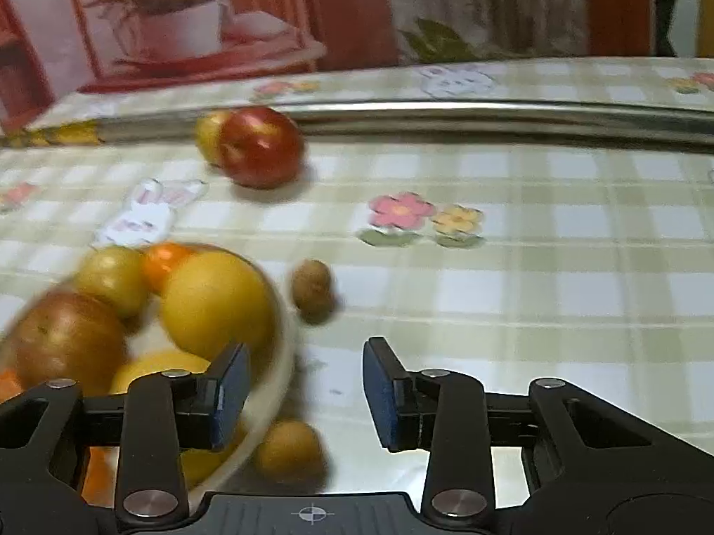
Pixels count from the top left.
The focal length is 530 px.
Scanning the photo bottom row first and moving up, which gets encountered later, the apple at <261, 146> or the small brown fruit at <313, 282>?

The apple

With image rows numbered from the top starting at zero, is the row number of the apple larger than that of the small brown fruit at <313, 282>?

No

